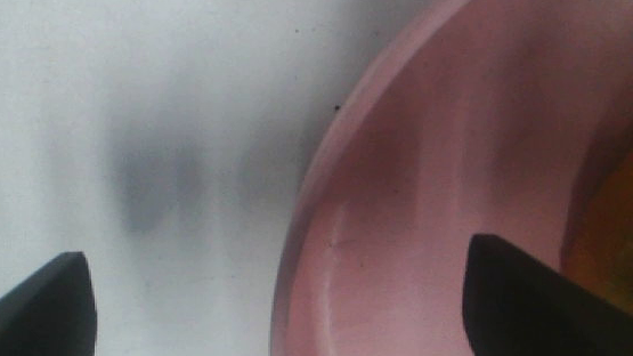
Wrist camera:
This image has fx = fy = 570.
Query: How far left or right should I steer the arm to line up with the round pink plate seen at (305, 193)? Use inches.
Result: right by 0.3 inches
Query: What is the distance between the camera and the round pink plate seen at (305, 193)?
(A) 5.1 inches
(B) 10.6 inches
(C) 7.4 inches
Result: A
